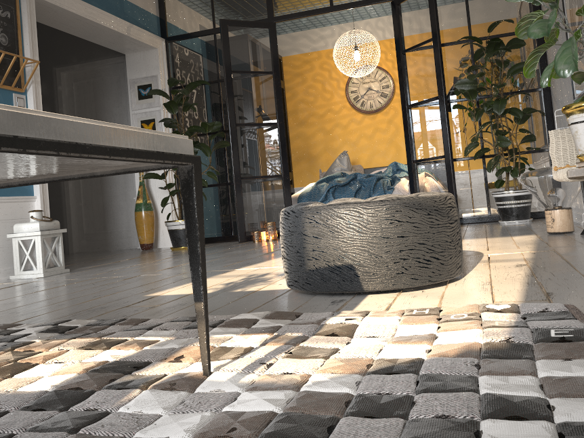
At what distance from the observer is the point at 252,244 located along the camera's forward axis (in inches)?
229

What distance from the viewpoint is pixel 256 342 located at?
1.49m

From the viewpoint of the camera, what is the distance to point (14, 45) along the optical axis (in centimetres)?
456

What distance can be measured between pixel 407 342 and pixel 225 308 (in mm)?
959

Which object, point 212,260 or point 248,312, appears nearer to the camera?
point 248,312

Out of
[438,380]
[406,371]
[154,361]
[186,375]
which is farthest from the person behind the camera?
[154,361]

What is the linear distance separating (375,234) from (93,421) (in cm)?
128

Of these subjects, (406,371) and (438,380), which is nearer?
(438,380)

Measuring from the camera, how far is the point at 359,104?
8.74m

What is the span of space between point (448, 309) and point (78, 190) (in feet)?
21.5

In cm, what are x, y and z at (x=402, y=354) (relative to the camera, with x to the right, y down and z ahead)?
(23, 28, 125)

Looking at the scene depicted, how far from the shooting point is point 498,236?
4136mm

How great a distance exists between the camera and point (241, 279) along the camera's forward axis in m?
3.04

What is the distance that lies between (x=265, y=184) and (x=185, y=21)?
2.13 meters

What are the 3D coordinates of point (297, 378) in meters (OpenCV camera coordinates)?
(0.01, 0.30, 1.16)

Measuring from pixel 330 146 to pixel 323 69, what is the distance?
1.18 metres

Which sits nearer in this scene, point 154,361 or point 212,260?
point 154,361

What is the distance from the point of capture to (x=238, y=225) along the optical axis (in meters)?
6.09

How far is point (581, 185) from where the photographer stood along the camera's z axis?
3.64 m

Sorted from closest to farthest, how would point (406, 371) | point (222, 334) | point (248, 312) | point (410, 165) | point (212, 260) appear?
point (406, 371)
point (222, 334)
point (248, 312)
point (212, 260)
point (410, 165)

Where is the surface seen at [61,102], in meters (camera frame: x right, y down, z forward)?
(-2.85, -1.44, 7.38)

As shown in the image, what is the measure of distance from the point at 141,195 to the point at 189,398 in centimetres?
556

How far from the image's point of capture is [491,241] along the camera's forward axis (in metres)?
3.78
